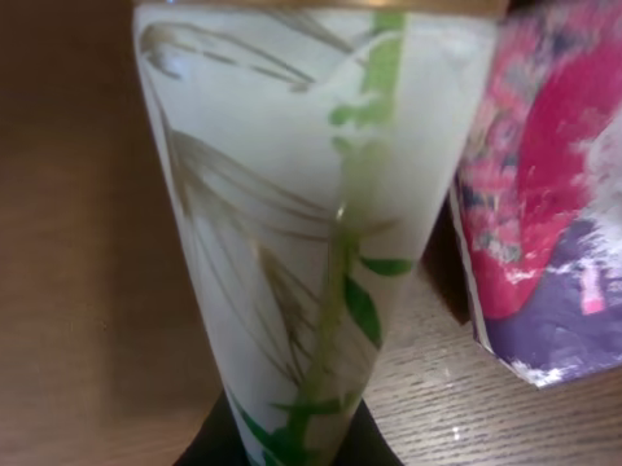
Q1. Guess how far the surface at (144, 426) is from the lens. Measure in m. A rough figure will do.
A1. 0.19

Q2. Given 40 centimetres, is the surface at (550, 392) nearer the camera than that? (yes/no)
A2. yes

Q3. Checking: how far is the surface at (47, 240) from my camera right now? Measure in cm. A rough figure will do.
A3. 17

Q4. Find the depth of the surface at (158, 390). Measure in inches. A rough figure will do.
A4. 7

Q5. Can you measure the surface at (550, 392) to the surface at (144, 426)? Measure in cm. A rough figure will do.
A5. 19

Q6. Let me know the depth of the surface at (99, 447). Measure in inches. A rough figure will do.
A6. 7

